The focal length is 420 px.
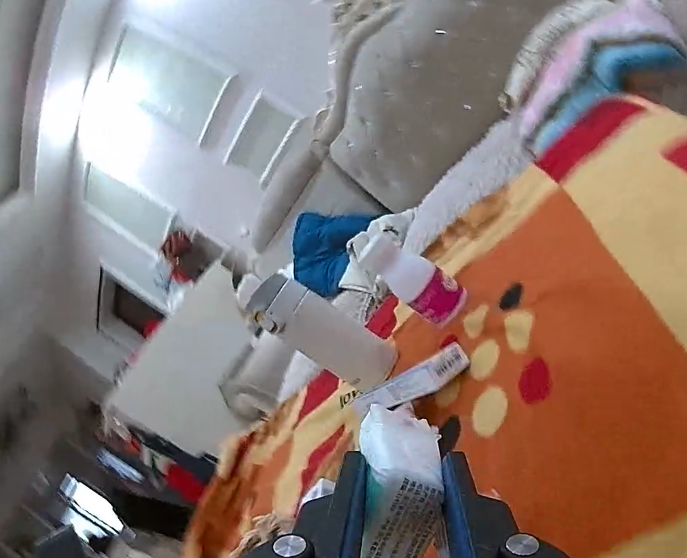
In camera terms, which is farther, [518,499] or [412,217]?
[412,217]

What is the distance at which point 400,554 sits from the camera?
0.306 ft

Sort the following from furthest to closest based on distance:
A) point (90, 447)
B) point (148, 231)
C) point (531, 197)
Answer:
point (90, 447), point (148, 231), point (531, 197)

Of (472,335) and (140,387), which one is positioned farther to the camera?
(140,387)

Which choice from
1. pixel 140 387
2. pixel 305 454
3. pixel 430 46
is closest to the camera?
pixel 305 454

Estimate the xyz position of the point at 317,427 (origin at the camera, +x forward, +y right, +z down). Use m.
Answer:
(0.563, -0.039, 0.206)

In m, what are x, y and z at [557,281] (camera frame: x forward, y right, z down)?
(0.271, 0.150, -0.003)

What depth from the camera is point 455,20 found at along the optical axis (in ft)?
4.070

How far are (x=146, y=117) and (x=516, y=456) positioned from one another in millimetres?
2603

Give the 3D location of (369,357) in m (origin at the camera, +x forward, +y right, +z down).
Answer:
(0.458, 0.029, 0.086)

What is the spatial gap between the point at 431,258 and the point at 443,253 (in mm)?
35

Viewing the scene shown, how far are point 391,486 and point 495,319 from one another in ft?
0.827

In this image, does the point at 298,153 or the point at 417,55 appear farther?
the point at 298,153

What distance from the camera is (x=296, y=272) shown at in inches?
81.13

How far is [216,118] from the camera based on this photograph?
2.087 m

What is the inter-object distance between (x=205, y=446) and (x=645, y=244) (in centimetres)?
193.4

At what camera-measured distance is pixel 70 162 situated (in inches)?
98.61

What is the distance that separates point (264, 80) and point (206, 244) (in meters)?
1.110

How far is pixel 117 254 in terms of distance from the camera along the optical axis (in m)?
2.930

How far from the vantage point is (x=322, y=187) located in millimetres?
1951

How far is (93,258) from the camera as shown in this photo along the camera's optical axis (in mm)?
3063

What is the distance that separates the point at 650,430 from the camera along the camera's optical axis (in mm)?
132

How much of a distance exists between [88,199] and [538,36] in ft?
9.744
